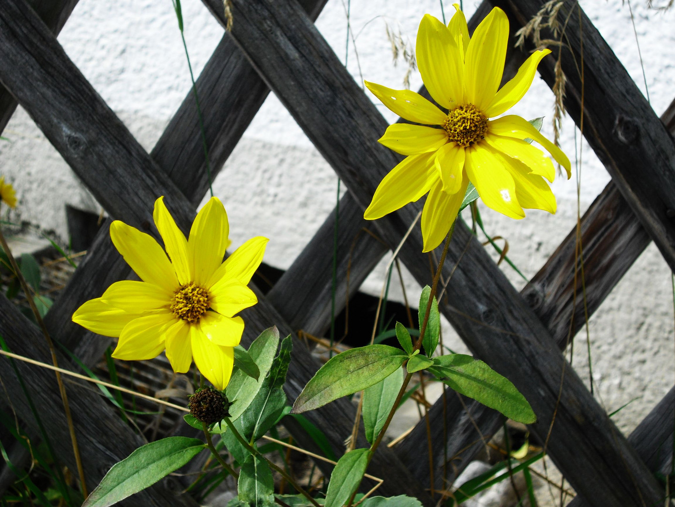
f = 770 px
What's the overall length of the yellow flower petal near x=486, y=59, in inches?
Answer:
1.3 inches.
Do you know how wide the yellow flower petal near x=486, y=59 is, in inches?
Answer:
0.5 inches.
1 inch of clearance, enough for the green leaf near x=349, y=374? Yes or no?
Answer:
Yes.
What's the minimum gripper opening that fits around the flower disc florets near x=466, y=124, in inches?
Answer:
0.6 inches.
Width across the dried seed head near x=208, y=405, please. Report lengths in inches.
Answer:
0.6 inches.
So how far is the flower disc florets near x=466, y=124 from the green leaf near x=349, y=374, in inches?
Answer:
3.7 inches.
